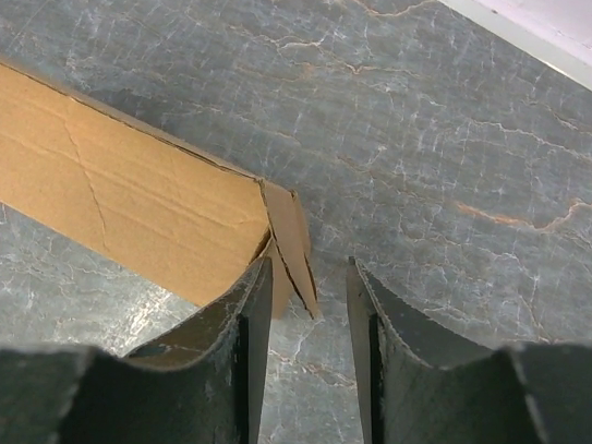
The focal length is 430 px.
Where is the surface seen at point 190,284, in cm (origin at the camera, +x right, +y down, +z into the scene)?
(-4.4, 2.6, 18.2)

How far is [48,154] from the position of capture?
0.196 metres

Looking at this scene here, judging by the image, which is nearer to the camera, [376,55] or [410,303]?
[410,303]

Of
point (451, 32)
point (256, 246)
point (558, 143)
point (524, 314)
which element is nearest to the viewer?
point (256, 246)

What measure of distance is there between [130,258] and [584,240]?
35.5 centimetres

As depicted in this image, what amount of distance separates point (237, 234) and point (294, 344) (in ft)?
0.631

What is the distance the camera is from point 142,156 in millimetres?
190

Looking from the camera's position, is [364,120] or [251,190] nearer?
[251,190]

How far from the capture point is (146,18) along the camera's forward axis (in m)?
0.426

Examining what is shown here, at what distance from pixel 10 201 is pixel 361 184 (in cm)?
25.8

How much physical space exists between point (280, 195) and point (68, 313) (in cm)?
27.3

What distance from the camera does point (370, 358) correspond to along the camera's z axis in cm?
8.5

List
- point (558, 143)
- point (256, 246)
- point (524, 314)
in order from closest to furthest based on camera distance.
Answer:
point (256, 246) → point (524, 314) → point (558, 143)

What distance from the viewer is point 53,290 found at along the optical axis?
37.1cm

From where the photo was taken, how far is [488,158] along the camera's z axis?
1.211 ft

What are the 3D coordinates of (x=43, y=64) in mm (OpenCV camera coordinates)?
(-247, -154, 422)

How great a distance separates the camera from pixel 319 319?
0.350 metres

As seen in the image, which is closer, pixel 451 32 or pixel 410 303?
pixel 410 303

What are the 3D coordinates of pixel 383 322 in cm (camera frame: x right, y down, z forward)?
(1.8, 2.1, 8.9)

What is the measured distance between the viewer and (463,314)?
34.2 cm

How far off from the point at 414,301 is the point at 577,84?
25.4cm

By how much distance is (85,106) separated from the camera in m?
0.197

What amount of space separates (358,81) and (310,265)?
0.583ft
